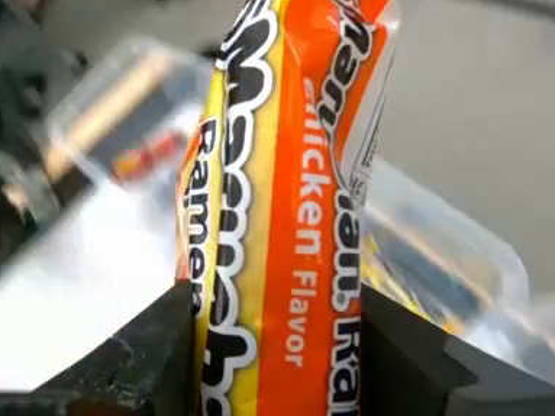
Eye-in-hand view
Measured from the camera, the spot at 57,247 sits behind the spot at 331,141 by 0.627m.
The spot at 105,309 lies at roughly 0.613m from the camera.
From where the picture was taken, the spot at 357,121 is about 0.090m away.
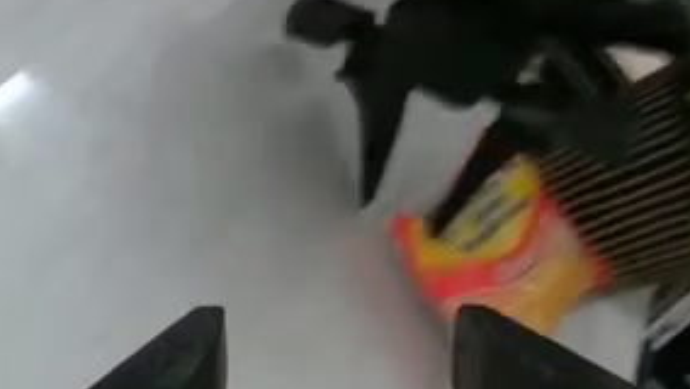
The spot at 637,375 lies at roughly 0.563m from the camera.
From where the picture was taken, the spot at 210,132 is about 0.398m away.
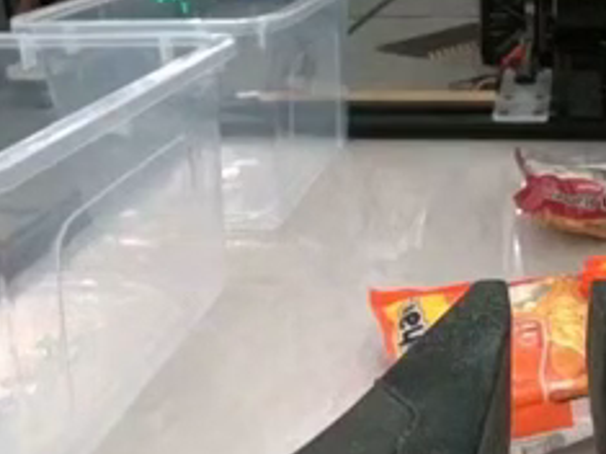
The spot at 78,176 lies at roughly 0.350m from the camera.
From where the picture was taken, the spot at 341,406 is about 0.396m away.
